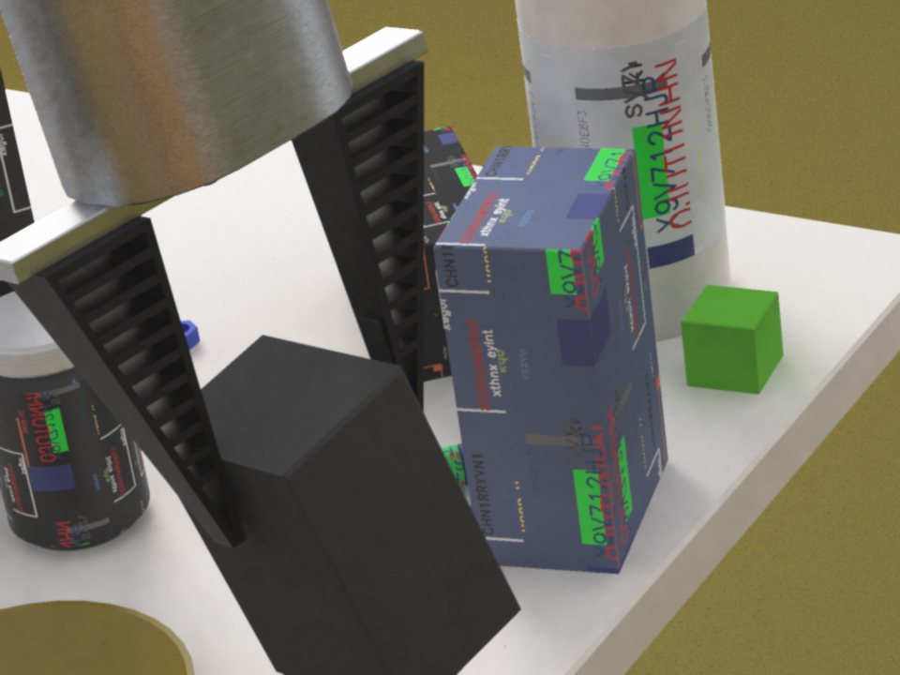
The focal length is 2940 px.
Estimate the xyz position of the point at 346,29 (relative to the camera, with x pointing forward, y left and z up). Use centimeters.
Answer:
(339.6, 11.9, 35.5)

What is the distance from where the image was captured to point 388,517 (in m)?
0.714

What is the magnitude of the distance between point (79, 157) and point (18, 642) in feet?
1.944

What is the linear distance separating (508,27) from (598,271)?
85.72 inches

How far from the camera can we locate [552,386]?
1.201 metres

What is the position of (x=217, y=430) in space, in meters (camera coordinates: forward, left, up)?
(0.720, 0.057, -0.023)

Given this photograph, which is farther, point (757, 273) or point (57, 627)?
point (757, 273)

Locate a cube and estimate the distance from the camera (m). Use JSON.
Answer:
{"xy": [732, 338], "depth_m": 1.341}

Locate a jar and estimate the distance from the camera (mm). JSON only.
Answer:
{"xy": [60, 445], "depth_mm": 1277}

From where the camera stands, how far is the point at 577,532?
123.5 cm

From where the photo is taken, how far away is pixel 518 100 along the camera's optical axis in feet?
10.406

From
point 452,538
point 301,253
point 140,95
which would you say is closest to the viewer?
point 140,95

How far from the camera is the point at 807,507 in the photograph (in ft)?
7.961

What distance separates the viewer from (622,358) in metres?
1.231

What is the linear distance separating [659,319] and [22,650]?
1.164 ft

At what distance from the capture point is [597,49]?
1329 mm

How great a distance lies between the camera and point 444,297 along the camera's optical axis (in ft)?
3.918

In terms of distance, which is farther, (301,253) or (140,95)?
(301,253)

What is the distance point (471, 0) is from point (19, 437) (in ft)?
7.217
